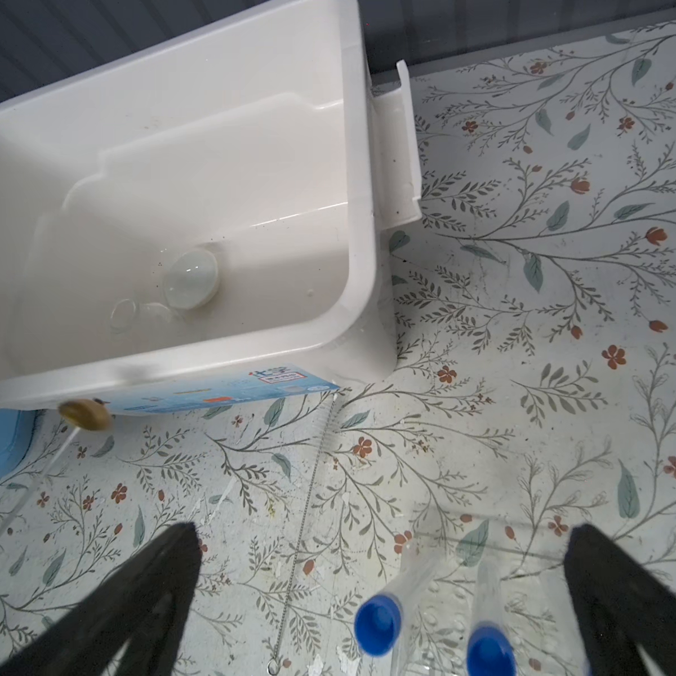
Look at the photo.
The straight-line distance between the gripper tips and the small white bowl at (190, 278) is thirty-nine centimetres.
